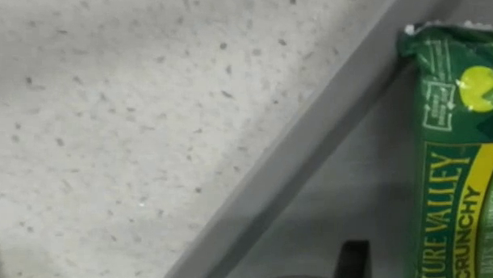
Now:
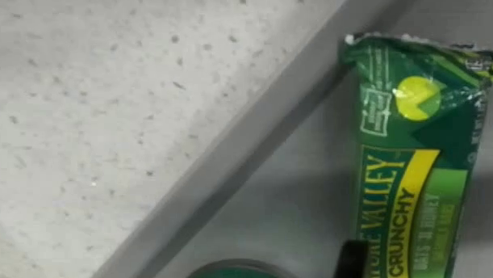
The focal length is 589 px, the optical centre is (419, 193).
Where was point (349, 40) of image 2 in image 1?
[410, 31]
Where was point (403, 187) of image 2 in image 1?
[468, 185]
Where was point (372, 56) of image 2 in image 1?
[432, 47]
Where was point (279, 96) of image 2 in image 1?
[335, 97]
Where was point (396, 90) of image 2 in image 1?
[459, 81]
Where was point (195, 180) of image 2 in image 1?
[249, 192]
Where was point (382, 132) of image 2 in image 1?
[446, 127]
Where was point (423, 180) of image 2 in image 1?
[489, 177]
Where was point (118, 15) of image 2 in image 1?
[165, 25]
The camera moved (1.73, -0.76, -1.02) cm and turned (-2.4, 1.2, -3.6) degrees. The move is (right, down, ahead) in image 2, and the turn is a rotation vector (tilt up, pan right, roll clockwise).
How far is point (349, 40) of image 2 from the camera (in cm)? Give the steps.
In image 1: (410, 31)
Lens distortion: small
Corrected for the turn = (410, 31) rotated by (2.4, -1.2, 3.6) degrees = (409, 3)
Shift in x = 409 − 349 = 60 px
Pixels from centre = 409 − 419 = -10 px
Depth = (focal length × move right − pixels from centre × move ahead) / shift = (589 × 1.73 − (-10) × (-1.02)) / 60 = (1018.97 − 10.2) / 60 = 1008.77 / 60 = 16.8 cm
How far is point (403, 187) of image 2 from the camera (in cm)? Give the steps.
In image 1: (468, 185)
Lens distortion: small
Corrected for the turn = (468, 185) rotated by (2.4, -1.2, 3.6) degrees = (457, 163)
Shift in x = 457 − 403 = 54 px
Pixels from centre = 457 − 419 = 38 px
Depth = (focal length × move right − pixels from centre × move ahead) / shift = (589 × 1.73 − 38 × (-1.02)) / 54 = (1018.97 − (-38.76)) / 54 = 1057.73 / 54 = 19.6 cm
